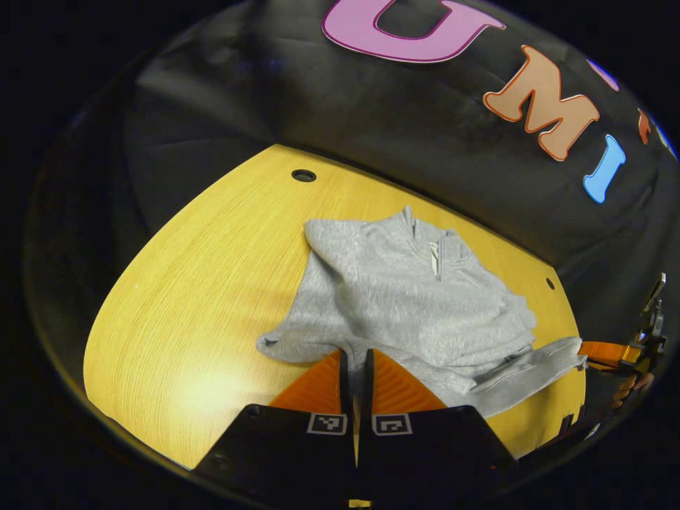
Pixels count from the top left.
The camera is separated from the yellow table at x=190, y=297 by 22.1 cm.
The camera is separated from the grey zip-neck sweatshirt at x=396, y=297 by 24.8 cm.
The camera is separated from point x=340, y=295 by 25.4 cm.
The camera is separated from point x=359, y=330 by 22.7 cm.
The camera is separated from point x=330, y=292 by 26.5 cm.
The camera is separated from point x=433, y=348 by 23.6 cm.
